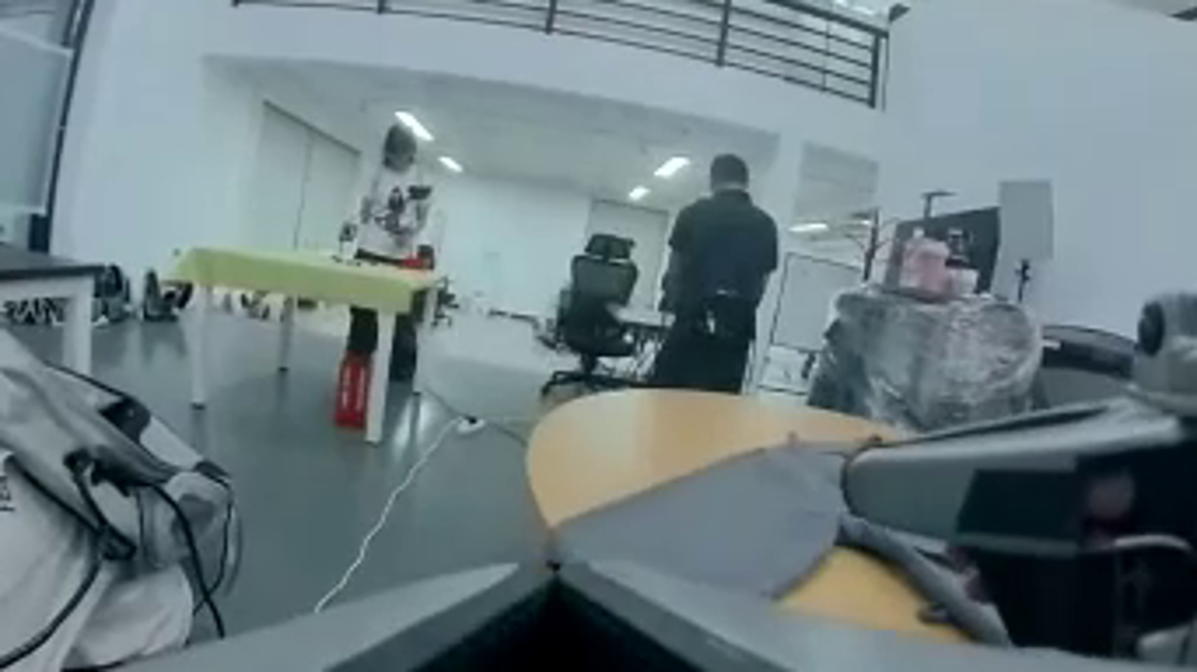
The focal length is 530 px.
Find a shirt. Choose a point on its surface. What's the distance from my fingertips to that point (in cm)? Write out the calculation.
Where the fingertips would meet: pixel (578, 541), depth: about 11.0 cm
Shirt: pixel (722, 236), depth: about 200.6 cm
Ahead = object depth - fingertip depth = 200.6 - 11.0 = 189.6 cm
Right of the fingertips: about 70.1 cm
Down from the fingertips: about -29.9 cm
Distance = sqrt(ahead^2 + right^2 + down^2) = sqrt(189.6^2 + 70.1^2 + (-29.9)^2) = 204.3 cm
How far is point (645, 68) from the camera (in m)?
4.149
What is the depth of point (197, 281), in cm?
215.3
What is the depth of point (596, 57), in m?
4.159
